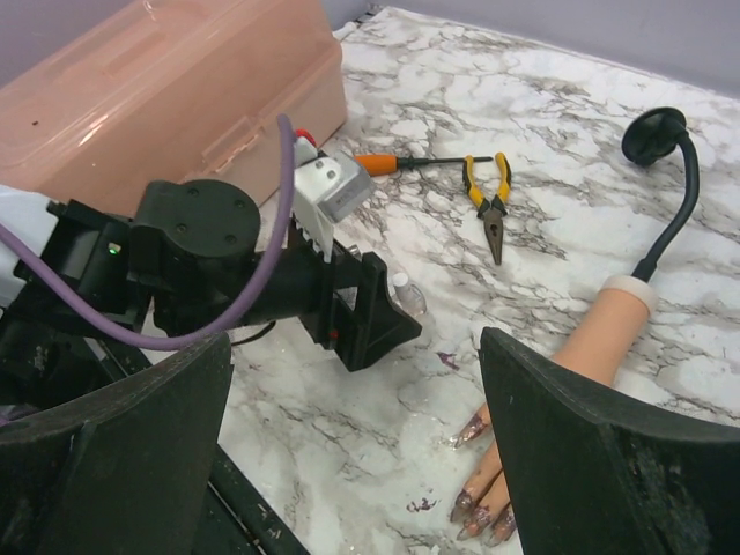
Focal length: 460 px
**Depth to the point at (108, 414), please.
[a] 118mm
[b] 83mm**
b

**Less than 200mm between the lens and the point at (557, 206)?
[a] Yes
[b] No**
b

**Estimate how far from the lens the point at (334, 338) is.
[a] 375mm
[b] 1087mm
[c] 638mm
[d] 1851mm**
a

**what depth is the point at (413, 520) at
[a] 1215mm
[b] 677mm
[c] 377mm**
c

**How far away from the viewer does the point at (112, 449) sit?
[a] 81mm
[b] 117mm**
a

